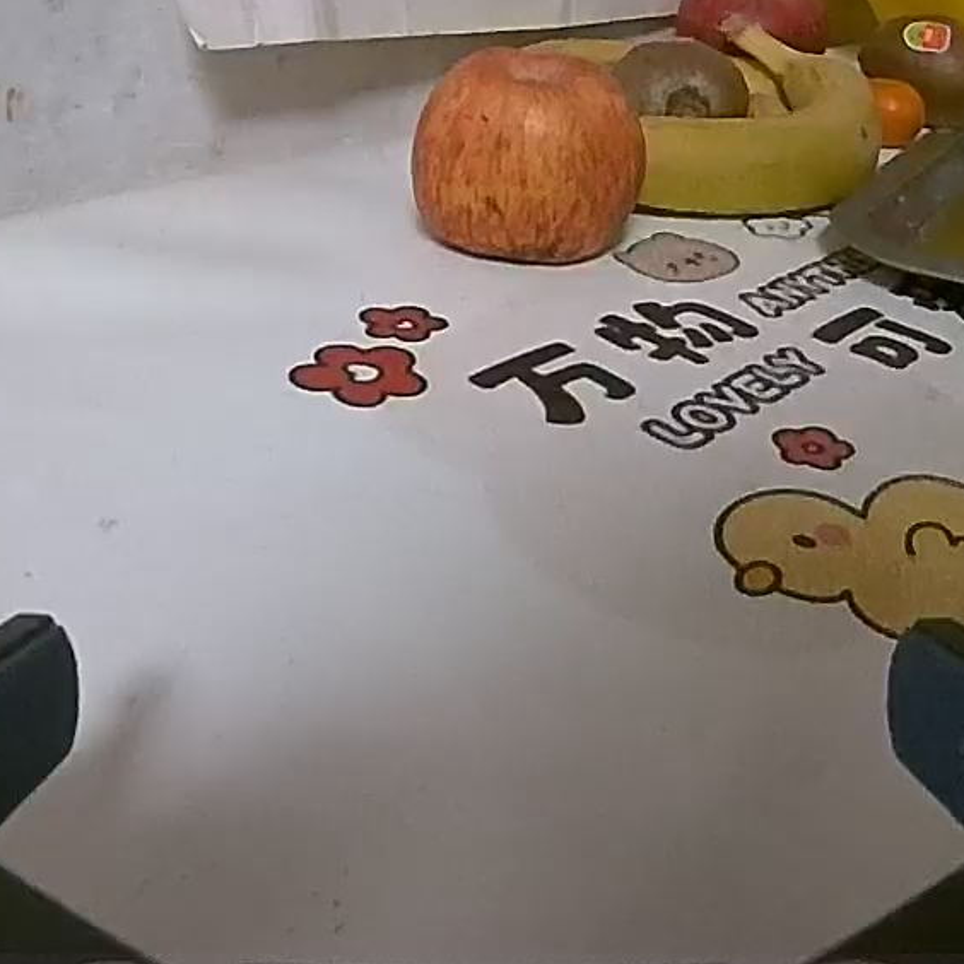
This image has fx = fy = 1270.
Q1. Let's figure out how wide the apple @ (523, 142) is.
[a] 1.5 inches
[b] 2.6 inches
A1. b

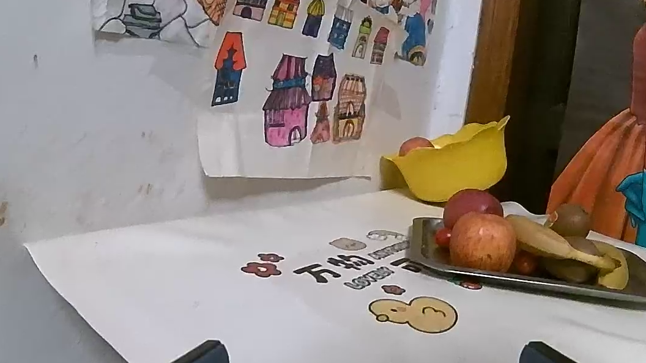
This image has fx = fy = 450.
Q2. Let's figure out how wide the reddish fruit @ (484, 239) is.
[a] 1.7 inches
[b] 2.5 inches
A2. b

